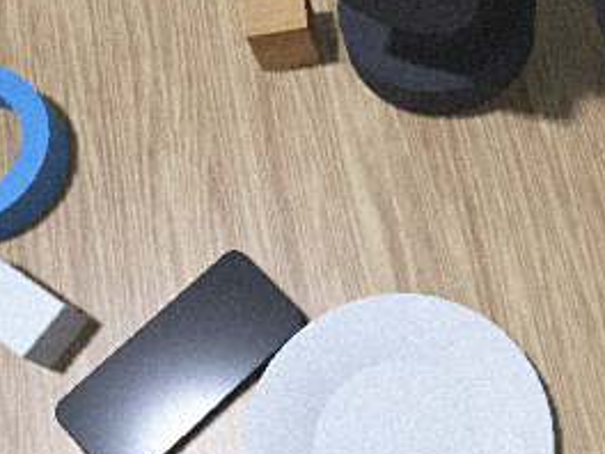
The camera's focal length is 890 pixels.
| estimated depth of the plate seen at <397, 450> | 47.8 cm. |
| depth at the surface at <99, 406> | 52.2 cm. |
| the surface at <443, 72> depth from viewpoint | 52.5 cm. |
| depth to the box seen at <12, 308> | 53.2 cm. |
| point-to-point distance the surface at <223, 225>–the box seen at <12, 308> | 12.4 cm. |
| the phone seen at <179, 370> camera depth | 52.0 cm. |
